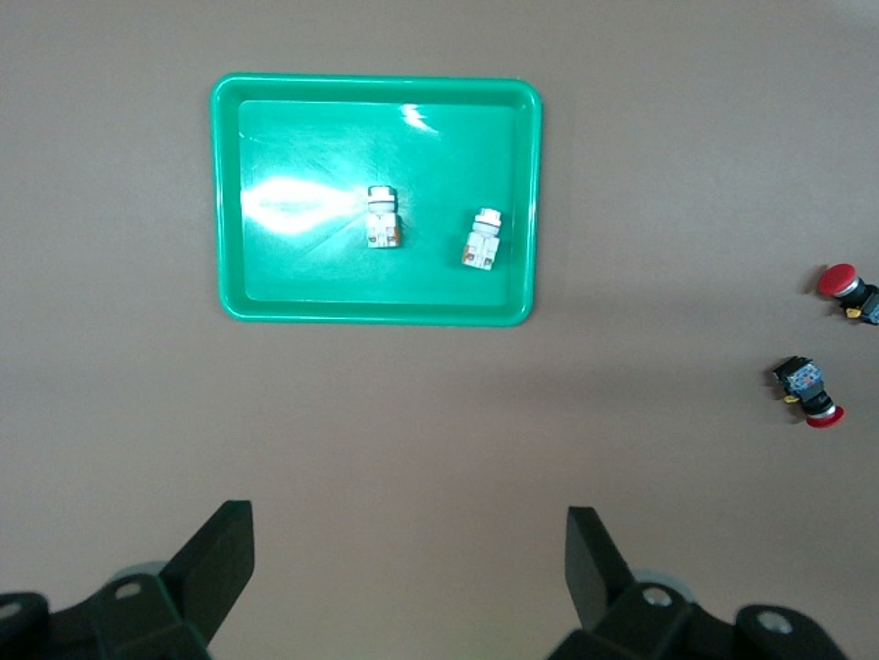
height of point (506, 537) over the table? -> roughly 0.0 centimeters
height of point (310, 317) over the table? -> roughly 1.8 centimeters
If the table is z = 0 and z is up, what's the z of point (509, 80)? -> roughly 2.3 centimeters
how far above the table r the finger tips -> roughly 44.2 centimeters
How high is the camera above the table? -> roughly 59.3 centimeters
